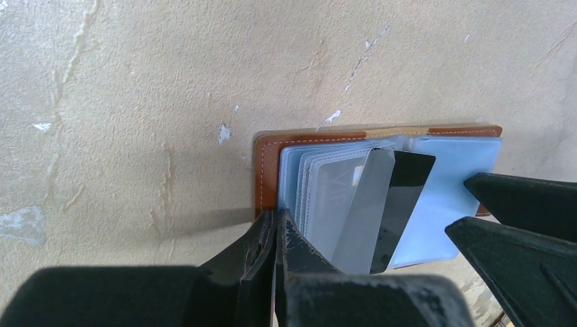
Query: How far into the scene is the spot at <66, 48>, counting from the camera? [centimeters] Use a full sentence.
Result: The spot at <66, 48> lies at roughly 9.6 centimeters from the camera.
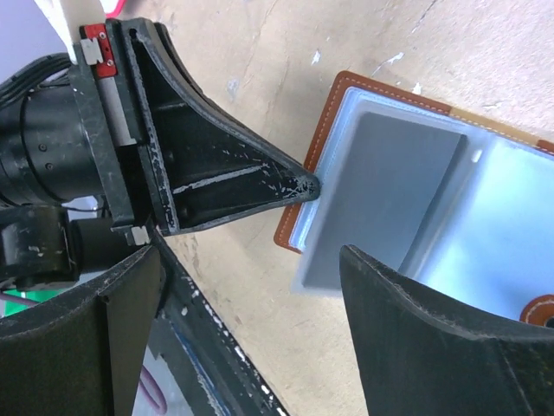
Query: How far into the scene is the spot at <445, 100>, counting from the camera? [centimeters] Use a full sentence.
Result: The spot at <445, 100> lies at roughly 18.1 centimeters from the camera.
